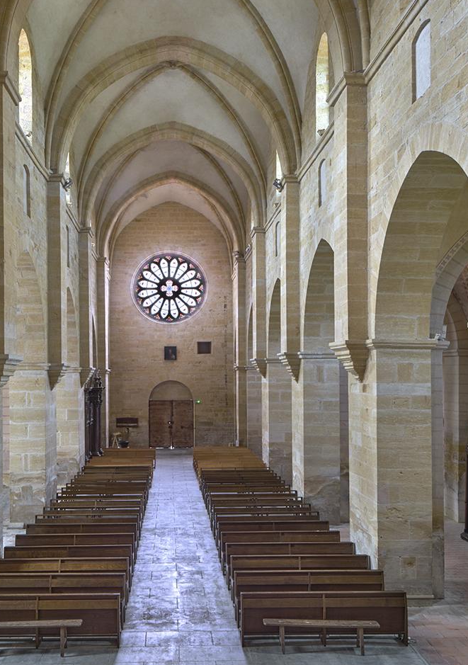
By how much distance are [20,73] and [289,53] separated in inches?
220

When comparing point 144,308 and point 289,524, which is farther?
point 144,308

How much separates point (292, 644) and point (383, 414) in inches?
131

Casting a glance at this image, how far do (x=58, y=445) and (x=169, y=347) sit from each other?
39.3 ft

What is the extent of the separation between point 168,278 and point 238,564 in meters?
22.1

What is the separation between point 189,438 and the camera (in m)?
32.0

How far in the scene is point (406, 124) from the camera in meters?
9.45

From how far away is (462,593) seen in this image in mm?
11745

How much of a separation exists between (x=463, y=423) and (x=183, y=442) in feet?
52.5

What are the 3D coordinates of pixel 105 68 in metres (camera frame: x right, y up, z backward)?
(-2.99, 6.13, -17.04)

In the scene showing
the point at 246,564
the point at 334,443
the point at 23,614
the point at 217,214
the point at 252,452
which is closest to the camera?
the point at 23,614

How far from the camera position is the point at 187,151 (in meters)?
26.0

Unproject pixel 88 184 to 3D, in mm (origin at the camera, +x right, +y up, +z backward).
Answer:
(-4499, 4588, -22840)

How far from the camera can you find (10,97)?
11.6m

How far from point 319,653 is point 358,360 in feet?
13.6

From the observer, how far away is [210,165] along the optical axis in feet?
85.9

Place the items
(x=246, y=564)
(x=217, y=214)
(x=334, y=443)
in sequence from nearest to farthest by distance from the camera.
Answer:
(x=246, y=564), (x=334, y=443), (x=217, y=214)

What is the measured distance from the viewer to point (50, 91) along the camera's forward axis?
15.7 meters

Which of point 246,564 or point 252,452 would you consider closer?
point 246,564

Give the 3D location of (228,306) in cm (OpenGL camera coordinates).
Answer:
(-26, 113, -3199)

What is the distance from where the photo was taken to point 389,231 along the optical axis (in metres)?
10.3

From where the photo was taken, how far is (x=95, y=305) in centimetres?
2670
